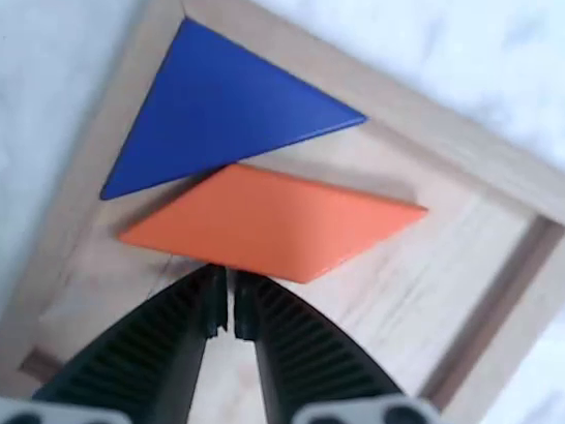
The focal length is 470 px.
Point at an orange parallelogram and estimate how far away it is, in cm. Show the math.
Position in the image: (275, 221)
Edges: (260, 273), (282, 173)
Apparent size = sqrt((282 - 260)^2 + (273 - 173)^2) = 102 px
Physical size ≈ 2.9 cm
Depth = focal length * physical size / apparent size = 470 * 2.9 / 102 = 13.4 cm
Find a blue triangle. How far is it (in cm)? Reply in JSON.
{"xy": [219, 113], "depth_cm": 12.4}
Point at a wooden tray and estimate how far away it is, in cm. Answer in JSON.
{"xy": [75, 207], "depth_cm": 13.3}
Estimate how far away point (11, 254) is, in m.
0.137
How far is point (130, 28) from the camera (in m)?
0.125
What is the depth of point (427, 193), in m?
0.128
